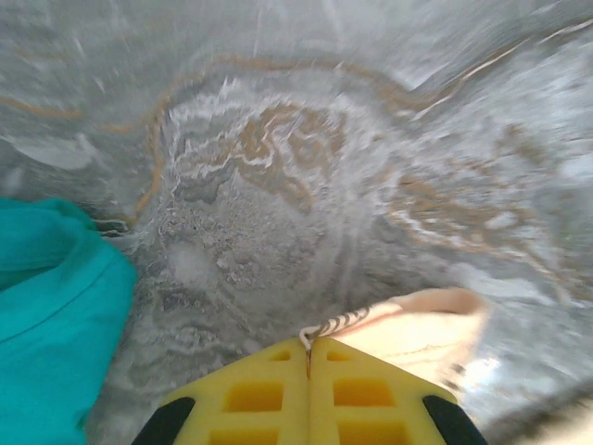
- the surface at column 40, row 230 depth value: 4.9 in.
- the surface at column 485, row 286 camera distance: 7.5 in.
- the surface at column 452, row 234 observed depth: 7.3 in.
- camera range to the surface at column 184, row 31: 6.0 in.
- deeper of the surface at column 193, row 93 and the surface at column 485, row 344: The surface at column 485, row 344.
